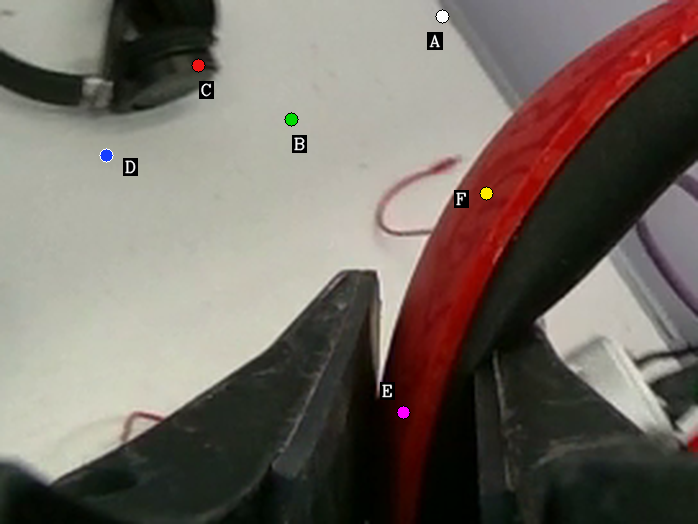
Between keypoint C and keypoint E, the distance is 58.5 centimeters.
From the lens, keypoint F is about 11.6 centimeters away.
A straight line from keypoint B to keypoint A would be 23.1 centimeters long.
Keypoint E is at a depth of 11.4 centimeters.
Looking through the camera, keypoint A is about 91.5 centimeters away.
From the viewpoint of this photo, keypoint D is 67.0 centimeters away.
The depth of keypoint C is 67.0 centimeters.
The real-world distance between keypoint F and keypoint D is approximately 58.4 centimeters.
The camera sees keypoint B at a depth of 76.4 centimeters.
